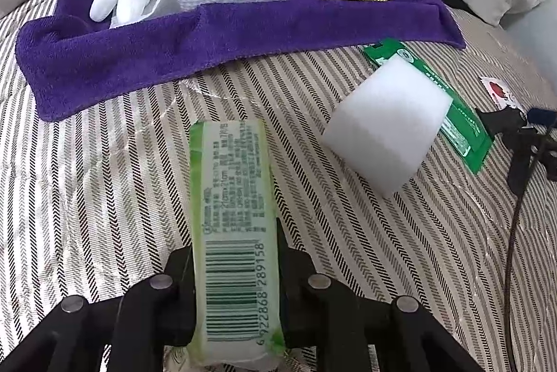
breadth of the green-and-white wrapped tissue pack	2.6 centimetres
